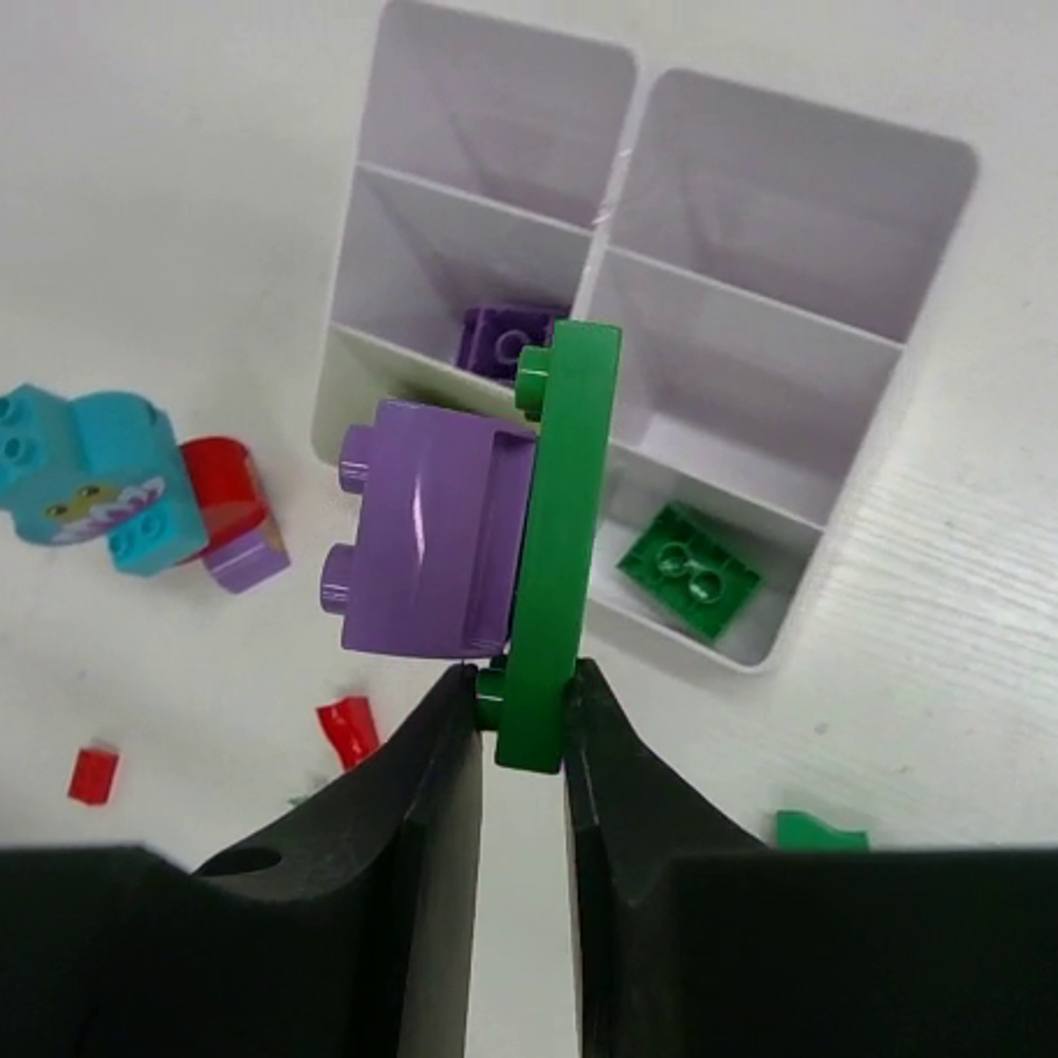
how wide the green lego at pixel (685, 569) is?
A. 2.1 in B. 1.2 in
B.
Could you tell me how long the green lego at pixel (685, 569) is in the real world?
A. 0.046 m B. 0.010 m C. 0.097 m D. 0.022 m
A.
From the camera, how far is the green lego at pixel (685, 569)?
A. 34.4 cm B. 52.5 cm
A.
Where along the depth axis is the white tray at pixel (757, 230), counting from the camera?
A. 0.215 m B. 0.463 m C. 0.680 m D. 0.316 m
D.
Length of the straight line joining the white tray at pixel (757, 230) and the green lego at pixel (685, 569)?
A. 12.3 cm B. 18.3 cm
A.
